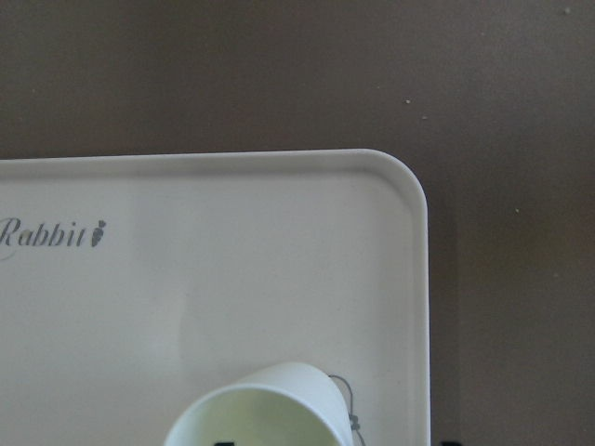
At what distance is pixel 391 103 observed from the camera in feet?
0.80

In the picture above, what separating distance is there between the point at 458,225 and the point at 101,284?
0.21 m

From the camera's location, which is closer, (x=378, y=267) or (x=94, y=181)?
(x=378, y=267)

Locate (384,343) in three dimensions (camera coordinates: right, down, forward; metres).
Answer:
(0.046, 0.065, 0.231)

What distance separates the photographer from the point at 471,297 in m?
0.23

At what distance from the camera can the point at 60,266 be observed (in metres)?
0.27

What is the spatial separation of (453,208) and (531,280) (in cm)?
5.3

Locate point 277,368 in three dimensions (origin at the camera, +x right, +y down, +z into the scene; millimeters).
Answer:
(-12, 80, 234)

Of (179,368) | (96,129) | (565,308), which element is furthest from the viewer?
(96,129)

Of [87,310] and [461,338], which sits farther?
[87,310]

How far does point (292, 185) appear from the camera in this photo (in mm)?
247

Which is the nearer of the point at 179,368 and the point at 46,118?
the point at 179,368

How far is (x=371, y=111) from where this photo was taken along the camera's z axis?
245 mm

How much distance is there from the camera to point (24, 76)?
0.944 feet

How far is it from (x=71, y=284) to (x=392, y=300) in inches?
7.68

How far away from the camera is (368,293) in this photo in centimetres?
23.4

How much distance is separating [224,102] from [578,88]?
19.6 cm

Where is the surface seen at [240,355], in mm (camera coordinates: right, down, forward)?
(-33, 76, 244)

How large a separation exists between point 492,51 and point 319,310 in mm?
172

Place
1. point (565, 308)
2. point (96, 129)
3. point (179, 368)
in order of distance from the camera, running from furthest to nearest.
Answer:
point (96, 129), point (179, 368), point (565, 308)

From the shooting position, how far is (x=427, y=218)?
234 millimetres

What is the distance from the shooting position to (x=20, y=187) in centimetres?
27.9

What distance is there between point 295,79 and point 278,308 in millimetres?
134
